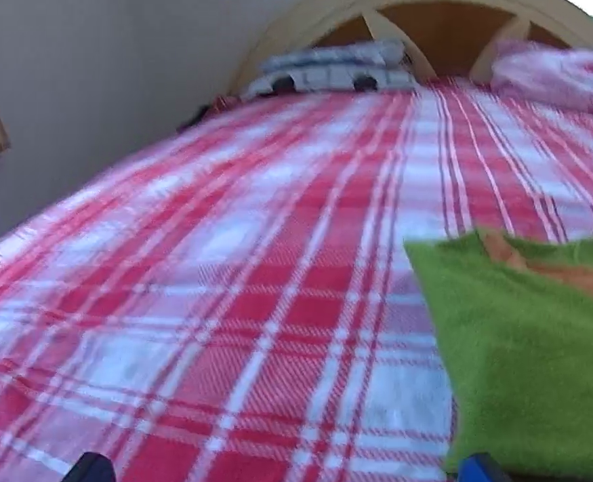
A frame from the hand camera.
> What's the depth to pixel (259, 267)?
Approximately 32.3 cm.
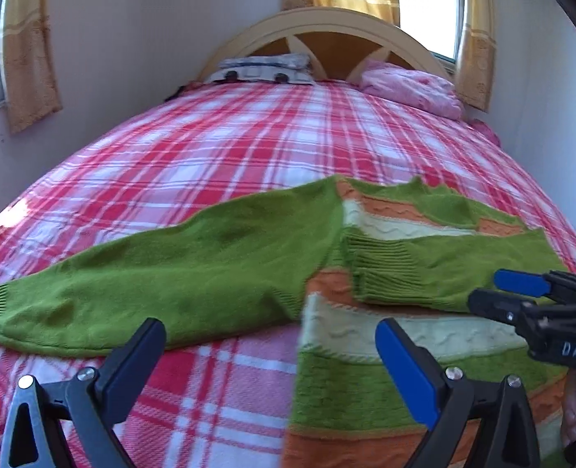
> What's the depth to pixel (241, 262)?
Approximately 20.5 cm.
